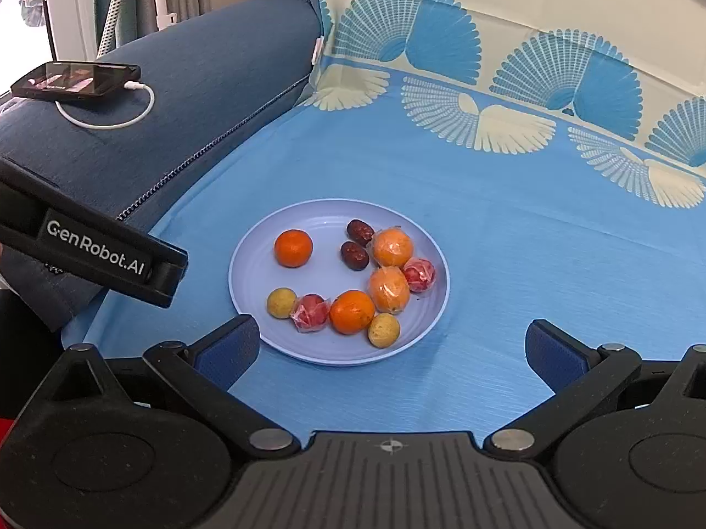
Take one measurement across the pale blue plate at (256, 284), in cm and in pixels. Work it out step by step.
Physical size ≈ 19.4 cm
Opposite edges: (228, 282), (449, 282)
Size in pixels = 449 − 228 = 221 px
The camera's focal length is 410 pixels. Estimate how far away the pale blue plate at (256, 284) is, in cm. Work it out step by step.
Distance = focal length × physical size / size in pixels = 410 × 19.4 / 221 = 36.0 cm
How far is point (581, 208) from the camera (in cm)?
49.8
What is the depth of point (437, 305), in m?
0.341
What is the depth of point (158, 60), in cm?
39.3
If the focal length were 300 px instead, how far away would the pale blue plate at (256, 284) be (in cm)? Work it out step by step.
Distance = focal length × physical size / size in pixels = 300 × 19.4 / 221 = 26.3 cm
